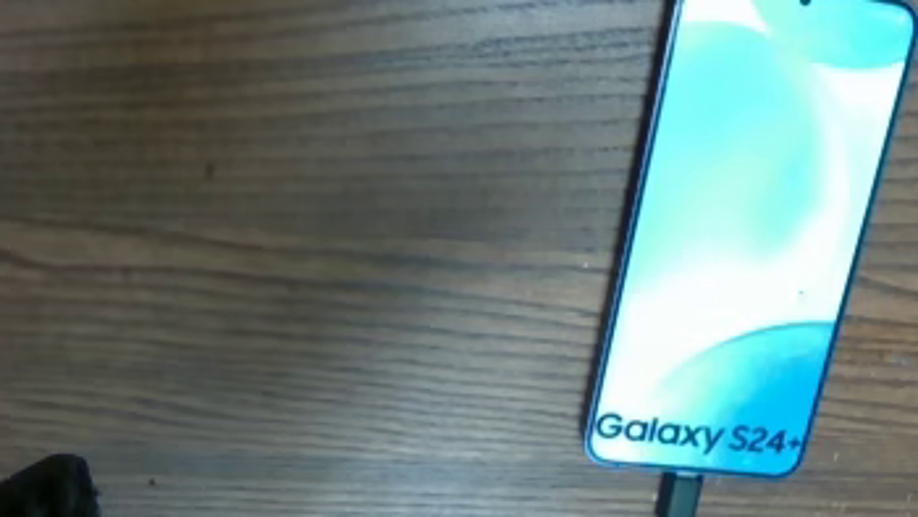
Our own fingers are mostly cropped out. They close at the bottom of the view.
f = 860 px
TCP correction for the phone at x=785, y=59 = 7.9 centimeters right and 0.0 centimeters up
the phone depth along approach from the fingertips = 17.0 centimeters
